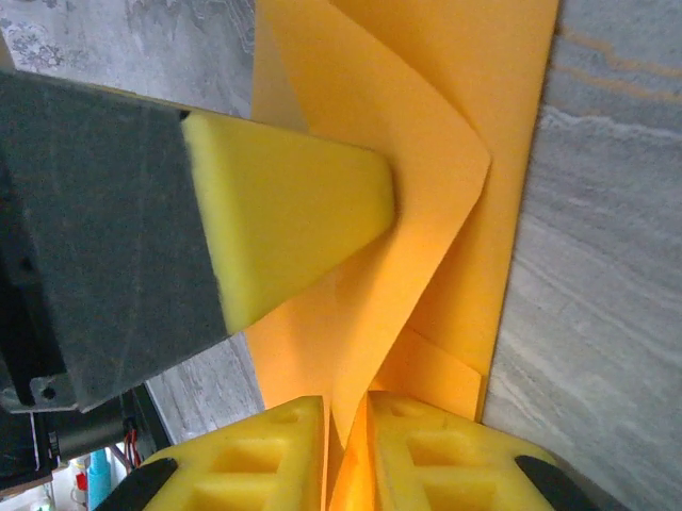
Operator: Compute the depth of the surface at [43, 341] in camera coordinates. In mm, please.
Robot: 85 millimeters
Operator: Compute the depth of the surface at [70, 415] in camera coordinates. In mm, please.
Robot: 339 millimeters
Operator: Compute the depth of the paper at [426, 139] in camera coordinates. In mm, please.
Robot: 77 millimeters
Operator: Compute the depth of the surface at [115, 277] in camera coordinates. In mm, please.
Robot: 65 millimeters
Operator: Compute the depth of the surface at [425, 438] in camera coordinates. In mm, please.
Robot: 71 millimeters
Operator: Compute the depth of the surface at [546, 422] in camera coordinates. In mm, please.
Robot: 68 millimeters
